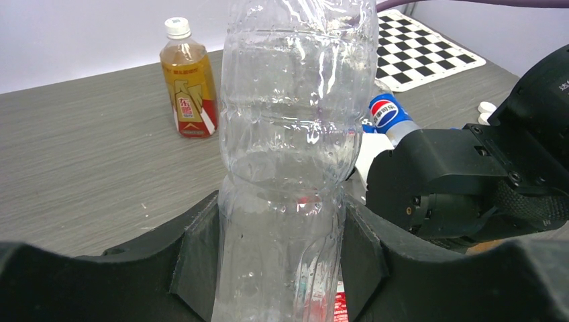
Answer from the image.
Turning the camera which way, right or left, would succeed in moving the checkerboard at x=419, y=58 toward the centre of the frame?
right
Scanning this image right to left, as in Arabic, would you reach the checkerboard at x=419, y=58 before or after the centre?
before
